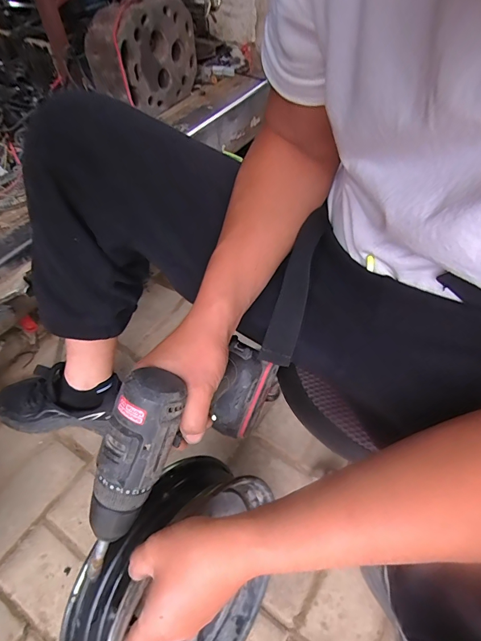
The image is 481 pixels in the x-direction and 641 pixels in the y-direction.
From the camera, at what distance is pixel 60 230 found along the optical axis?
41.3cm

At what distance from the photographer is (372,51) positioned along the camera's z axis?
216 mm

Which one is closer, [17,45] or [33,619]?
[33,619]

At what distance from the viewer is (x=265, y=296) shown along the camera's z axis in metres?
0.379

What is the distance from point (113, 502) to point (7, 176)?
1.786ft

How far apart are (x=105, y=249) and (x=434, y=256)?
1.102 feet

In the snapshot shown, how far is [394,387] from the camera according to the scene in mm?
321

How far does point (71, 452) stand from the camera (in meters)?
0.614

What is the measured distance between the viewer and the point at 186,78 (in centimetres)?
74.7

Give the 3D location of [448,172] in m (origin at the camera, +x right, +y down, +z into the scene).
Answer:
(0.125, -0.089, 0.229)

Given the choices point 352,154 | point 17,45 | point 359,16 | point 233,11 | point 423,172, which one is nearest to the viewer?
point 359,16

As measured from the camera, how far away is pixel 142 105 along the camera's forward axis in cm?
67.3

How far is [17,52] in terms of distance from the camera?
68.3cm

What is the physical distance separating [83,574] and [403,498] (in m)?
0.284

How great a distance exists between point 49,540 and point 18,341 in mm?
411

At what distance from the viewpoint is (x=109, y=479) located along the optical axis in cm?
25.9

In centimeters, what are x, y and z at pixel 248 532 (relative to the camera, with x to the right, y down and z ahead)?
(0.5, 15.0, 24.9)

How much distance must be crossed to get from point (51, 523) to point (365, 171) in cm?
64.3

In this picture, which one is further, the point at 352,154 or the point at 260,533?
the point at 352,154

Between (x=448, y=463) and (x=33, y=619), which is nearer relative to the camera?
(x=448, y=463)

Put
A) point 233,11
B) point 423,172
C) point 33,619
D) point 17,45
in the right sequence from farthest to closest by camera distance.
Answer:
point 233,11
point 17,45
point 33,619
point 423,172

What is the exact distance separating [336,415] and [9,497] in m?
0.550

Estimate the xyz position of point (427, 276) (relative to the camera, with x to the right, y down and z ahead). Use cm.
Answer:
(14.3, -3.3, 28.7)
